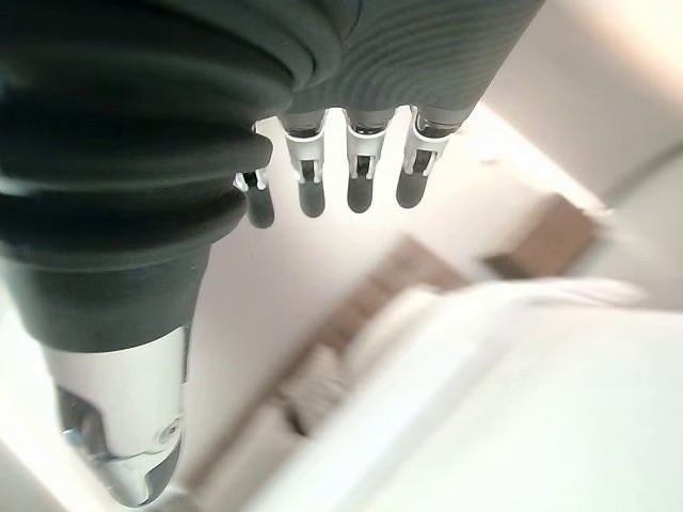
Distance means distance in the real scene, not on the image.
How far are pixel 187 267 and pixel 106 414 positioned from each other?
0.043 meters

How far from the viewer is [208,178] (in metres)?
0.064

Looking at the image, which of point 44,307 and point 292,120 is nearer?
point 44,307

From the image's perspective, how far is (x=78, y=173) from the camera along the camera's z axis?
0.049 metres

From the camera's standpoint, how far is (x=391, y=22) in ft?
0.212

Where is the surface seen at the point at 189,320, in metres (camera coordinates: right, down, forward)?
(-0.034, 0.012, 0.084)

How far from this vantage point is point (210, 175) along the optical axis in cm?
6.2

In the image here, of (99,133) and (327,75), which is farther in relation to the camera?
(327,75)

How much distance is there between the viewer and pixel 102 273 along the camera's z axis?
0.060 meters

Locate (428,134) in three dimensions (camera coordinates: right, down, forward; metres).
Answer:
(0.037, -0.050, 0.121)

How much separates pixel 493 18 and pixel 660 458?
526 millimetres

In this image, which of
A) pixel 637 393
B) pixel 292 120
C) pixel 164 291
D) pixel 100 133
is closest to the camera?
pixel 100 133

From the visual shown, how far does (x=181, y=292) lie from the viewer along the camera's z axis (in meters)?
0.074

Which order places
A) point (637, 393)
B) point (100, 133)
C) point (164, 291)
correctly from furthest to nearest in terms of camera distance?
point (637, 393)
point (164, 291)
point (100, 133)

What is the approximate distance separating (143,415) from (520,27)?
122mm

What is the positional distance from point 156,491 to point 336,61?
13.1cm

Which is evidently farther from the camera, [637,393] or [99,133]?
[637,393]

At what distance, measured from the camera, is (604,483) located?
1.311 ft

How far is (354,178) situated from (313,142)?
1.32 inches

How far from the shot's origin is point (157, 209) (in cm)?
6.0

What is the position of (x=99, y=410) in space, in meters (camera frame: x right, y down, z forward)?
(-0.053, 0.032, 0.078)

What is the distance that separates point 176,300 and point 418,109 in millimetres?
85

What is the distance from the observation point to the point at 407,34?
2.61 inches
